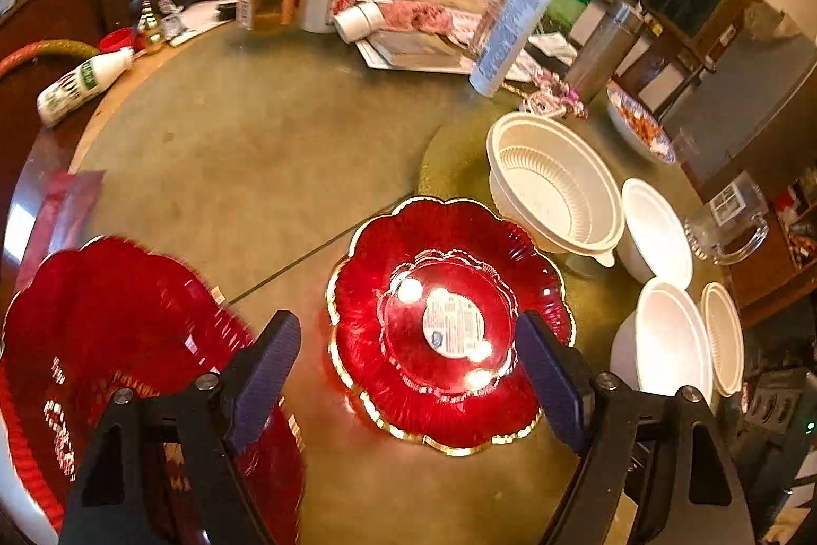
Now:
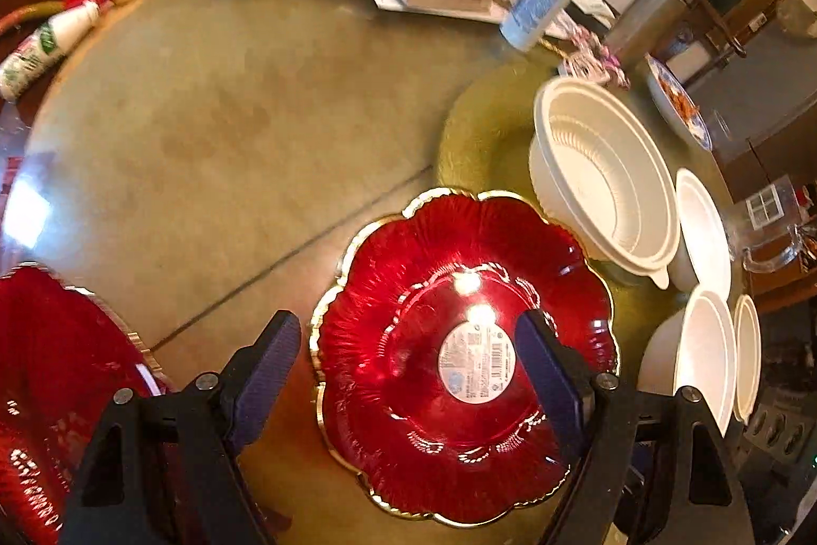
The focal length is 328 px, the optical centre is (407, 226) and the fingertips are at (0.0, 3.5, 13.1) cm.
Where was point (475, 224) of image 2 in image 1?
[445, 222]
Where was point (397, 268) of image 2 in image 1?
[386, 254]
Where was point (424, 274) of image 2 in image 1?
[407, 259]
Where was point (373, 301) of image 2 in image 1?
[369, 279]
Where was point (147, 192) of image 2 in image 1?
[189, 207]
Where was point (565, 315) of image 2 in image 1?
[522, 289]
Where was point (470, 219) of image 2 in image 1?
[441, 218]
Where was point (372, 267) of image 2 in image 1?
[367, 253]
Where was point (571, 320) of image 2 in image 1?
[526, 293]
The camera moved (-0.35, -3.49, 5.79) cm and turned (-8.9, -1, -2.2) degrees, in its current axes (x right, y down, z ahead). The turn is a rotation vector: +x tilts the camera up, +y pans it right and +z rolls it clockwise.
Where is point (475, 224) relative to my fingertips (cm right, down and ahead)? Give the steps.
Match in image 1: (445, 222)
Lens distortion: small
Corrected for the turn = (445, 222) rotated by (8.9, 1, 2.2) degrees = (453, 172)
Disparity in y = 172 - 224 = -52 px
Pixels from centre = 172 - 226 = -54 px
Depth = (focal length * move down - pixels from centre * move ahead) / disparity = (328 * (-3.49) - (-54) * 5.79) / (-52) = (-1144.72 - (-312.66)) / (-52) = -832.06 / (-52) = 16.0 cm
Right of the camera = (x - centre x) * depth / focal length = (475 - 407) * 16.0 / 328 = 3.3 cm
Down from the camera = (y - centre y) * depth / focal length = (224 - 226) * 16.0 / 328 = -0.1 cm
From the fingertips = (right, down, depth) - fingertips = (3.3, -0.1, 16.0) - (0.0, 3.5, 13.1) = (3.3, -3.6, 2.9) cm
Would closing now pinch that exact spot? no
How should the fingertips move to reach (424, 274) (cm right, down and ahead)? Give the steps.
Match in image 1: (407, 259)
Lens distortion: small
Corrected for the turn = (407, 259) rotated by (8.9, 1, 2.2) degrees = (412, 208)
Disparity in y = 208 - 274 = -66 px
Pixels from centre = 208 - 226 = -18 px
Depth = (focal length * move down - pixels from centre * move ahead) / disparity = (328 * (-3.49) - (-18) * 5.79) / (-66) = (-1144.72 - (-104.22)) / (-66) = -1040.5 / (-66) = 15.8 cm
Right of the camera = (x - centre x) * depth / focal length = (424 - 407) * 15.8 / 328 = 0.8 cm
Down from the camera = (y - centre y) * depth / focal length = (274 - 226) * 15.8 / 328 = 2.3 cm
From the fingertips = (right, down, depth) - fingertips = (0.8, 2.3, 15.8) - (0.0, 3.5, 13.1) = (0.8, -1.2, 2.7) cm
Would closing now pinch that exact spot? no
